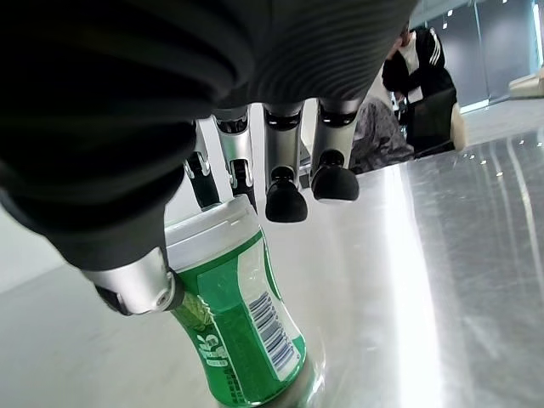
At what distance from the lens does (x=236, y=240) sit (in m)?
0.098

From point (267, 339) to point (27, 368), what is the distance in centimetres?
22.6

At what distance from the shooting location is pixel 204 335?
0.343ft

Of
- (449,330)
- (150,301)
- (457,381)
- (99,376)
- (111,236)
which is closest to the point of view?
(111,236)

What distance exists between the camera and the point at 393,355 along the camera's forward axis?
123mm

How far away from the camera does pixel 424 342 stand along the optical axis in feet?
0.408

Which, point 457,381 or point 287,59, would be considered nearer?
point 287,59

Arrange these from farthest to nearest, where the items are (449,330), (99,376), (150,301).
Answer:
1. (99,376)
2. (449,330)
3. (150,301)

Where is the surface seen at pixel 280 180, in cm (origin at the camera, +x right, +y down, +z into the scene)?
(1.1, -1.9, 13.7)

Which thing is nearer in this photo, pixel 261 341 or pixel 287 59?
pixel 287 59

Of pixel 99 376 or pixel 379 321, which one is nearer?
pixel 379 321

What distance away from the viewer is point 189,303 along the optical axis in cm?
9.7

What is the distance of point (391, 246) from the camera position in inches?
8.39

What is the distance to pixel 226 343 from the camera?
10.5 cm

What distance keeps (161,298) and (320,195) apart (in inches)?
2.94

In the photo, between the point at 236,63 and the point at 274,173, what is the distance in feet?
0.291

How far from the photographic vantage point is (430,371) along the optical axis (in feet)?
0.363

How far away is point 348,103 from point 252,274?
72 millimetres

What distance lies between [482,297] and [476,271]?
0.025 m

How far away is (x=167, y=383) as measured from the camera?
150 millimetres

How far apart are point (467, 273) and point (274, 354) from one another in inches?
5.04

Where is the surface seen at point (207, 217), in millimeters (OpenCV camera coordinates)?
(-18, 0, 96)

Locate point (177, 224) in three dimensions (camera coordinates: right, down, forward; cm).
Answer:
(-3.0, 0.3, 9.7)
